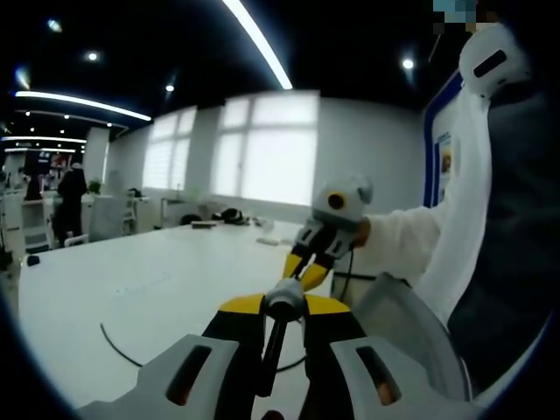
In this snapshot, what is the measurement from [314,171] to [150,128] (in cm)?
397.8

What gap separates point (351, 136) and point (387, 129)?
56.5 centimetres

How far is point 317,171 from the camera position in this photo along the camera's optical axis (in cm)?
246.9

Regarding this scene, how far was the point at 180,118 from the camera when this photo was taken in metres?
3.03

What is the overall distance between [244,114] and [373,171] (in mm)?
2168

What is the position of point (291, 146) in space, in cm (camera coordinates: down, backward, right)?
(-92.0, -254.0, 13.6)

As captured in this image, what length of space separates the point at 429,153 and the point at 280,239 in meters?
2.25

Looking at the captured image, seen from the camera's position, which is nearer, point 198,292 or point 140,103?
point 198,292

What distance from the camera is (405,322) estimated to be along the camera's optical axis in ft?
0.67

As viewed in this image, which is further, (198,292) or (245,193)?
(245,193)

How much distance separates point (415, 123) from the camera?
78.10 inches

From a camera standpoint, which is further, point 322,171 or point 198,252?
point 322,171

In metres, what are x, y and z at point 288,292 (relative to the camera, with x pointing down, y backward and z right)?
(0.045, -0.096, 0.003)

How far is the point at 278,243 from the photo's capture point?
4.075ft

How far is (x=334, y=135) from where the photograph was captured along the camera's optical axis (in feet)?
7.73

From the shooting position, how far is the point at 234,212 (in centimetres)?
167.9

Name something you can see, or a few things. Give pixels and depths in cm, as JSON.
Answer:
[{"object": "gland", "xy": [284, 298], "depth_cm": 9.3}]

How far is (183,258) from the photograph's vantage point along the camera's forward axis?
0.77 m
